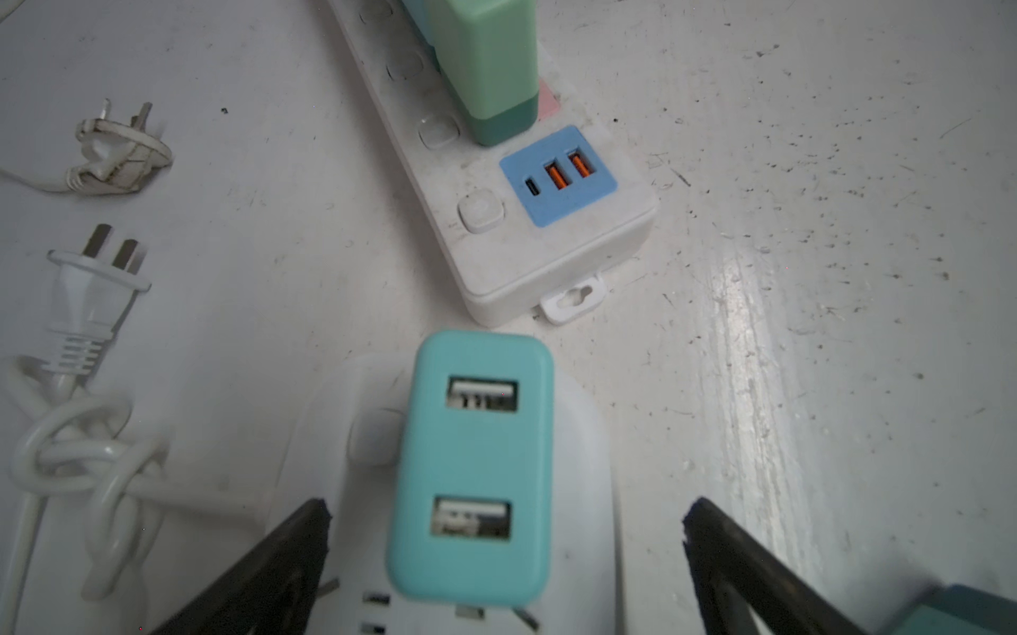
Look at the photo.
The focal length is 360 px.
If the plug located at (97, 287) and the blue socket block located at (549, 201) traded places in a tray, with the plug moving to where the blue socket block located at (549, 201) is, which way in the image would the plug move, left or right? -> right
Where, left or right, would the plug be in a top-bottom flipped copy of the picture? -> left
